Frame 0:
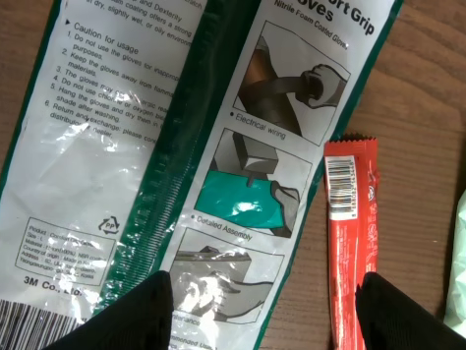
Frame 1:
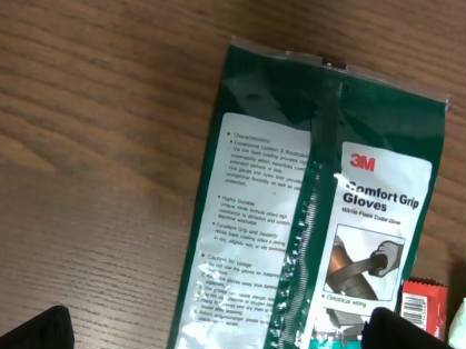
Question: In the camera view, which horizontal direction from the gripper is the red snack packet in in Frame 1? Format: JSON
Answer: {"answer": "right"}

